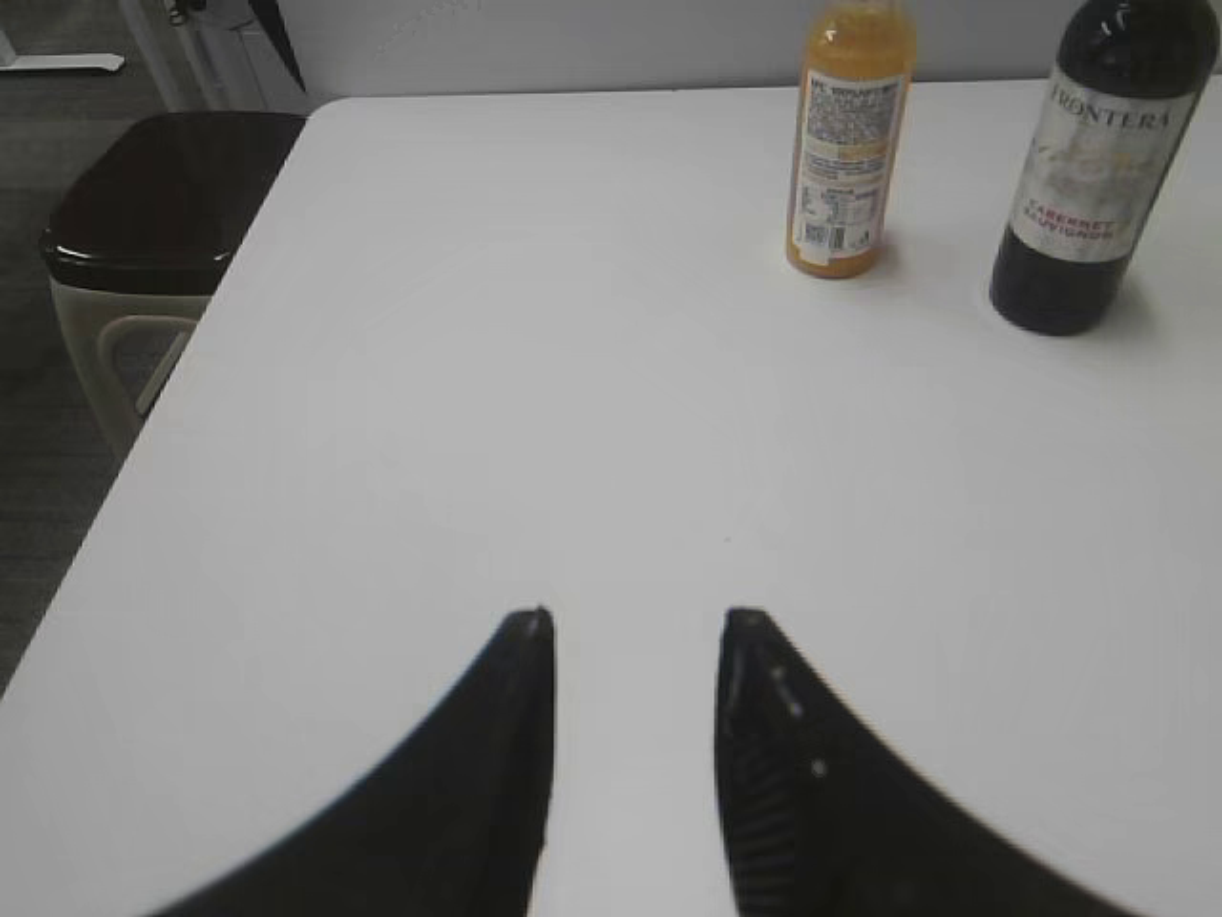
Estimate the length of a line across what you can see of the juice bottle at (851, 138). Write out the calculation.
Real size ≈ 4.4 cm
Edges: (796, 130), (896, 145)
Size in the image = √((896 - 796)² + (145 - 130)²) = 101 px
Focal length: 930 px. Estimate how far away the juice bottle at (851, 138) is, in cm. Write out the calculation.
Distance from the camera = focal length · real size / size in the image = 930 · 4.4 / 101 = 40.5 cm
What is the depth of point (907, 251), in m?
0.48
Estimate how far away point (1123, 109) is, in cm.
35.3
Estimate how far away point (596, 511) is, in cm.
37.6
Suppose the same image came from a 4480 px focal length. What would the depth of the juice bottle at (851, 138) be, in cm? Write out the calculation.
Distance from the camera = focal length · real size / size in the image = 4480 · 4.4 / 101 = 195.2 cm
